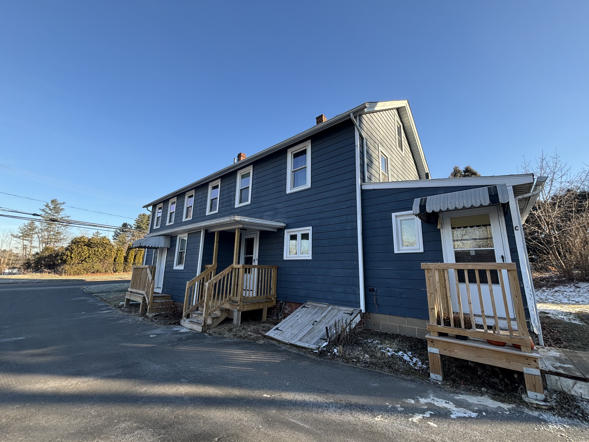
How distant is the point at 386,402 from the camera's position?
3004mm

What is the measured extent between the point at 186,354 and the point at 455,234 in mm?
6100

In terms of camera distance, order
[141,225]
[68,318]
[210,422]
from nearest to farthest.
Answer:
[210,422] < [68,318] < [141,225]

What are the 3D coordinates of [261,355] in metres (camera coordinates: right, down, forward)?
(-0.64, 2.63, 4.75)

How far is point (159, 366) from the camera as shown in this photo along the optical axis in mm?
4199

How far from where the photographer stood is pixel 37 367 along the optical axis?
4148 mm

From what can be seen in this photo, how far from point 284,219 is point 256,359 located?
4.53 meters

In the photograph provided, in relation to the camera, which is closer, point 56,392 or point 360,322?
point 56,392

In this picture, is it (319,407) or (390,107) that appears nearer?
(319,407)

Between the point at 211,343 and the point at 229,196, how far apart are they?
6548 millimetres

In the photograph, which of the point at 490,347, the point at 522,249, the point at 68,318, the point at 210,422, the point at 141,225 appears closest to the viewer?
the point at 210,422

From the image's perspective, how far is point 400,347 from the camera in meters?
4.77

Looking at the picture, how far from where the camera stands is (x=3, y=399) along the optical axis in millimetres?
3033

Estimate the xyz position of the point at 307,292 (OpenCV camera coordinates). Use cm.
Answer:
(39, 210, 716)

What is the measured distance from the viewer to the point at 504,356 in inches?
125

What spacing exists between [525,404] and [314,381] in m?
2.57

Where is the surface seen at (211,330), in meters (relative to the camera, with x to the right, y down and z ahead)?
(-2.26, 3.00, 6.63)

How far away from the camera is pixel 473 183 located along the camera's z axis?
493 cm

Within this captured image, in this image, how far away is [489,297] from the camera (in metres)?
4.61

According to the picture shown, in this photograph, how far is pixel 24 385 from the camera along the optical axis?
135 inches

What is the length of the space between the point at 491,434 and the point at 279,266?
6.12m

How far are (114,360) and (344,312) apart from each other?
4854 mm
